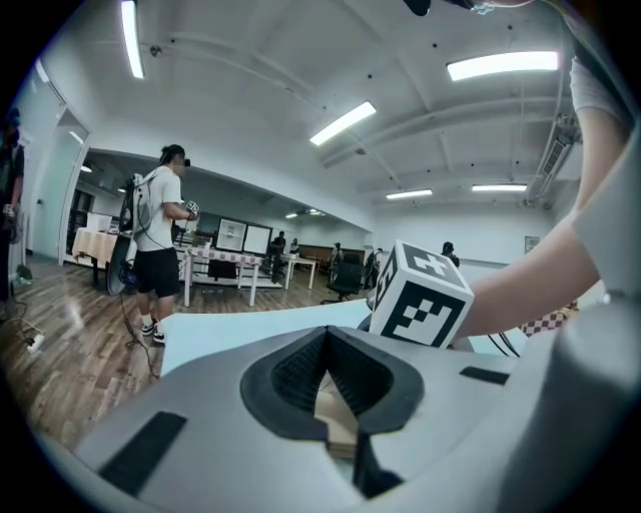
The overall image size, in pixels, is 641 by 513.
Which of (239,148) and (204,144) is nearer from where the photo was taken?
(204,144)

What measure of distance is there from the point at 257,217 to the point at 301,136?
327.8 cm

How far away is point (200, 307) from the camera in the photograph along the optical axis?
156.0 cm

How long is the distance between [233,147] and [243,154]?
0.25 m

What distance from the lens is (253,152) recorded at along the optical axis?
261.5 cm

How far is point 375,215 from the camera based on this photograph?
5.50m

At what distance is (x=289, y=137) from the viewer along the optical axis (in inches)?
118.76

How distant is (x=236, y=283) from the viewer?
8.922ft

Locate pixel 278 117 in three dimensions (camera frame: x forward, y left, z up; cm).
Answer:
(245.7, 92.3, 285.9)

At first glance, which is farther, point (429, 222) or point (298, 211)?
point (298, 211)

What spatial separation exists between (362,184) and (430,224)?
8.142 ft

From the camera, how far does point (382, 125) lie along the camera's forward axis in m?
2.25

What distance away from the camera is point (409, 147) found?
8.288 feet

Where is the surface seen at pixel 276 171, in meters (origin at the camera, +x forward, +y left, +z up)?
(3.008, 1.014, 1.812)

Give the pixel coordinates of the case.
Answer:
[336, 421]

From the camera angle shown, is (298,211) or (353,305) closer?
(353,305)

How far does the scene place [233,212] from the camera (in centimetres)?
520.2

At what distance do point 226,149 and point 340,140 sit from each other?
2379mm
